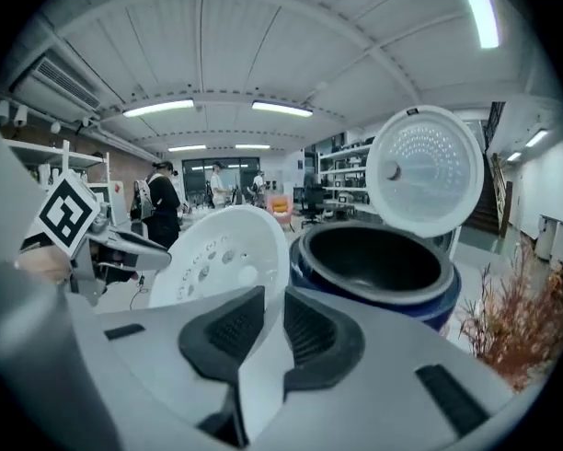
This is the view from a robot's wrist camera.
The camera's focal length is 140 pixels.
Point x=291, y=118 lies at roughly three hundred two centimetres from the camera.
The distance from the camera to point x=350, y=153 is two hundred seventy-seven centimetres.
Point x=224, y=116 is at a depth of two hundred sixty-three centimetres.
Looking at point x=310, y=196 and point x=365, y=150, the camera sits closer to point x=365, y=150.
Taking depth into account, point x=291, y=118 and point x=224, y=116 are one hundred sixty-eight centimetres apart.
